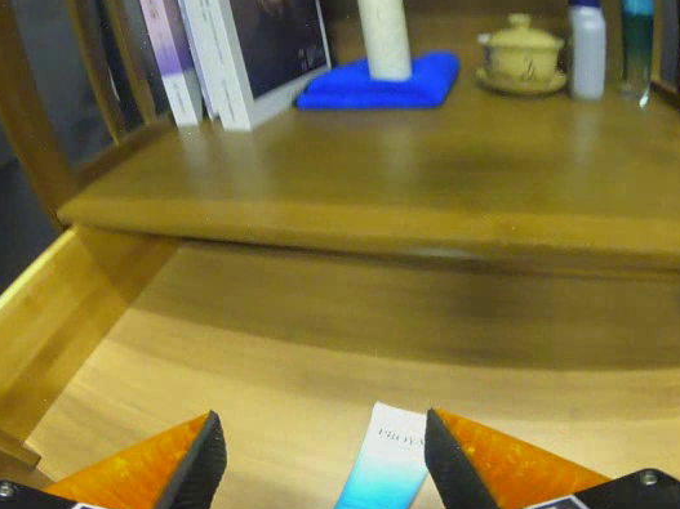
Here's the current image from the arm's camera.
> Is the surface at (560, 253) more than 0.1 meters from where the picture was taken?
yep
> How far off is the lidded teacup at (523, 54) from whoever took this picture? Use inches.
12.4 inches
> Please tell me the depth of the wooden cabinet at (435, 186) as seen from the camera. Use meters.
0.239 meters
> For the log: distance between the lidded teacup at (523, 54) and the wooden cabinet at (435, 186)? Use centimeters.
20.8 centimeters
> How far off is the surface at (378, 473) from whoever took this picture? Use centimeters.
19.2 centimeters
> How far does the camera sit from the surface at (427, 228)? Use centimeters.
20.6 centimeters
